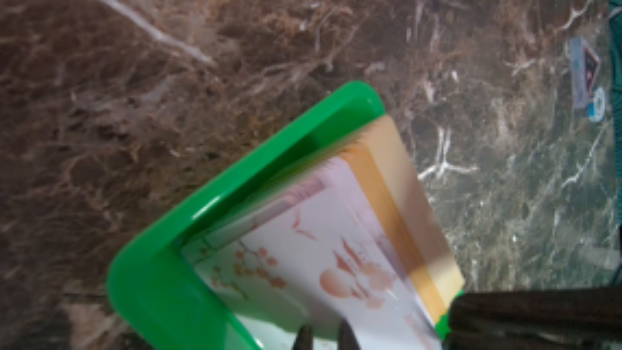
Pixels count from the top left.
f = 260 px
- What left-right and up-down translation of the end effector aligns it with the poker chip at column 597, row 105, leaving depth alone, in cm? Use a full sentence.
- To point right at the poker chip at column 597, row 105, I need to shift 34 centimeters to the right and 4 centimeters up.
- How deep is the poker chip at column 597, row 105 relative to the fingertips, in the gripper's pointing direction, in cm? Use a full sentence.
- Moving straight along its axis, the tool tip reaches the level of the poker chip at column 597, row 105 after 26 centimeters.
